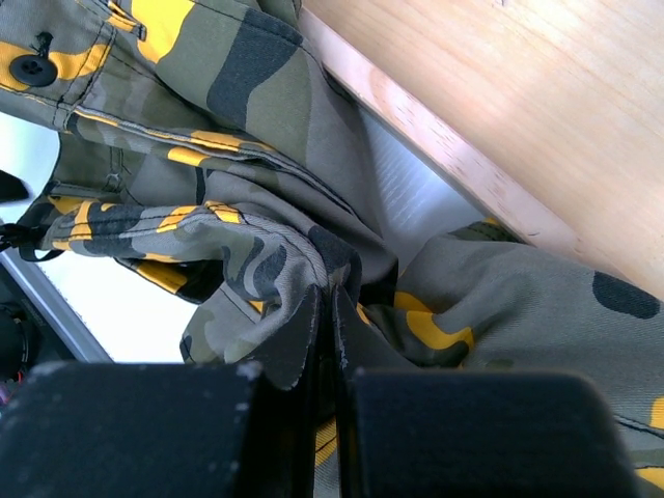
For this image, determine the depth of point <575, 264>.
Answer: Roughly 15.6cm.
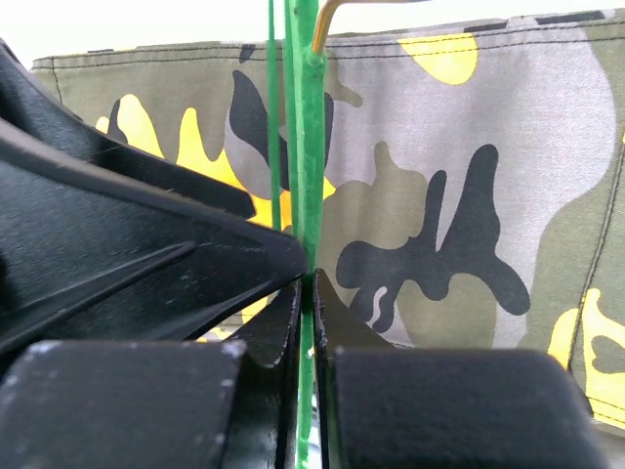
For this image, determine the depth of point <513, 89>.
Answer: Roughly 19.4cm.
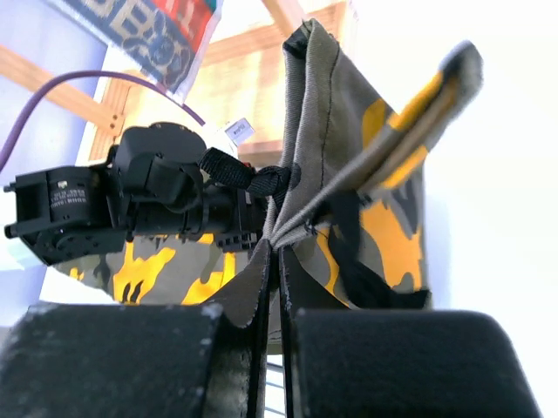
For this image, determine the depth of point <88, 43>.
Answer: Roughly 90.9cm.
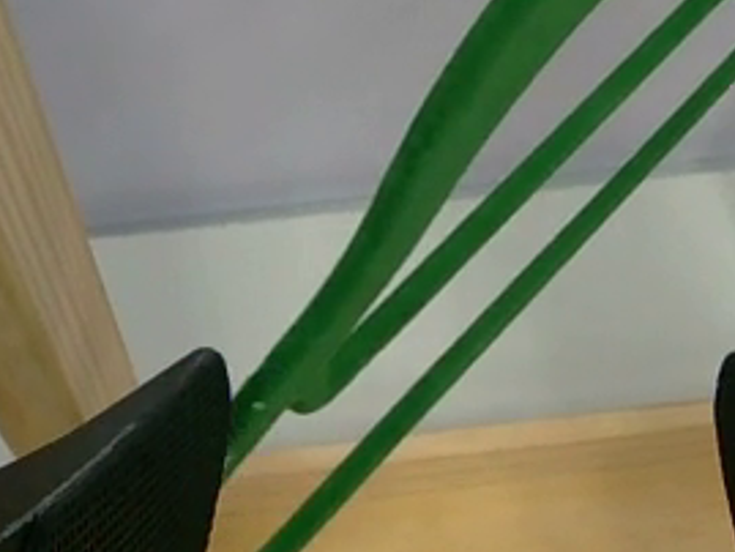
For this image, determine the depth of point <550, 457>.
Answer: Roughly 59.0cm.
